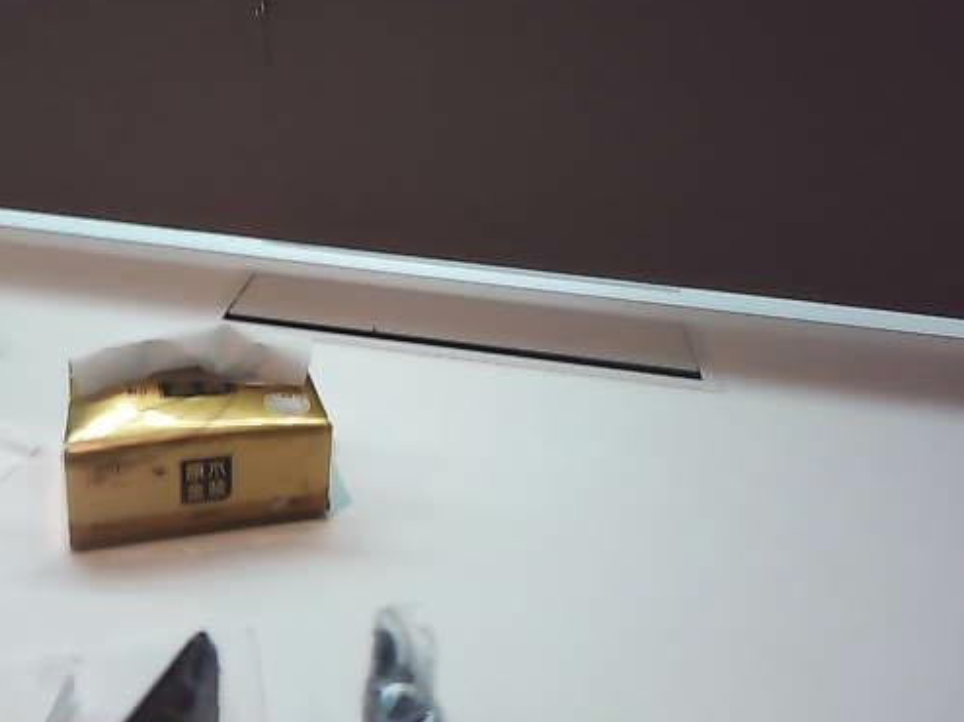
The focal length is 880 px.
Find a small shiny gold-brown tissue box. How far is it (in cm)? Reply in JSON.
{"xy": [196, 463], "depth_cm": 45.0}
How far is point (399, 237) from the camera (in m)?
0.78
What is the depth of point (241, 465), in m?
0.46
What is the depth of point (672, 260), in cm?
75.9
